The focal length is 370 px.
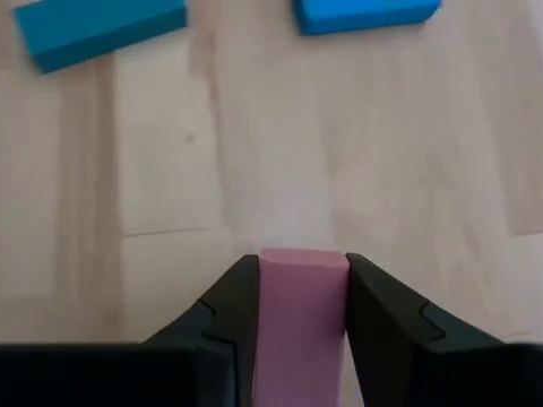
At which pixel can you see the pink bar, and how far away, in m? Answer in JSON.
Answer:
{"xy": [298, 322], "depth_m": 0.095}

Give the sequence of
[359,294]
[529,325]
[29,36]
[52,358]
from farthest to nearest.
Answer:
[529,325], [29,36], [359,294], [52,358]

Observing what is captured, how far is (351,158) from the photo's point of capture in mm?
181

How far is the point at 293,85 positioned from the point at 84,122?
0.101 meters

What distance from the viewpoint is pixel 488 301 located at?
6.94 inches

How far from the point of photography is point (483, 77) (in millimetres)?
204

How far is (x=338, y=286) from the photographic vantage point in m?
0.094

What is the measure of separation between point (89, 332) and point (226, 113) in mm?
113

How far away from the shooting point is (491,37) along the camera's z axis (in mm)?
210

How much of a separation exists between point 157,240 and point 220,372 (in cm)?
12.0

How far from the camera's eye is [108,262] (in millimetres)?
154

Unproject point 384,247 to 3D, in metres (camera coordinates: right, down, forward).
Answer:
(0.053, 0.021, 0.174)

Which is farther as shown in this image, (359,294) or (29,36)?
(29,36)

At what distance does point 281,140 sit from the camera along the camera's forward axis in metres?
0.178

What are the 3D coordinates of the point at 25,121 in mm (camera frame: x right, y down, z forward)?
(-109, -36, 161)

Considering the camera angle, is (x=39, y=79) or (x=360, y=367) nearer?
(x=360, y=367)

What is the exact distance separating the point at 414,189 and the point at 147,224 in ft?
0.422

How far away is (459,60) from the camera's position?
0.204 meters
